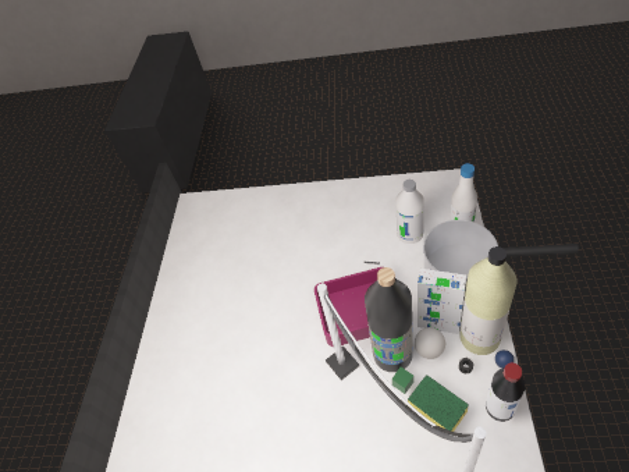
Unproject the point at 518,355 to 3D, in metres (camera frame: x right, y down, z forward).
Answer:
(0.819, 0.480, 1.949)

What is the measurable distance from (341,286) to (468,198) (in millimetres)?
363

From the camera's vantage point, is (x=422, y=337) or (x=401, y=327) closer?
(x=401, y=327)

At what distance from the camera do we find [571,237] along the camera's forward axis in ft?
7.384

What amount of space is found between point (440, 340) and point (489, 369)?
0.123 m

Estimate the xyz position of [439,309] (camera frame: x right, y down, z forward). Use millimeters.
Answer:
(264, 156, 1038)

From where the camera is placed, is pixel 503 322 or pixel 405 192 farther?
pixel 405 192

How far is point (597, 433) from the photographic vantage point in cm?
172.4

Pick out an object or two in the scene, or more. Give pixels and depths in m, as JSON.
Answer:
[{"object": "box", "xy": [440, 300], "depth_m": 1.007}, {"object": "bottle", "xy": [409, 213], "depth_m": 1.180}]

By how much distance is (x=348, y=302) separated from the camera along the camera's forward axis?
119.1 cm

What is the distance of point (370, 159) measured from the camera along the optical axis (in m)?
2.786

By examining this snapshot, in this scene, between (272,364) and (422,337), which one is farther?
(272,364)

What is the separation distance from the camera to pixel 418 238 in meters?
1.262

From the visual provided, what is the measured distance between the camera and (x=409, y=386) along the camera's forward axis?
3.395 ft

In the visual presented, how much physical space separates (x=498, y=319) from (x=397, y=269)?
33.6 cm

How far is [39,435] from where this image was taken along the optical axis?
209.3 centimetres

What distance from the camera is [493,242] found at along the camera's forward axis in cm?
113.5

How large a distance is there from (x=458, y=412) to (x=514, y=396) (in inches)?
5.03
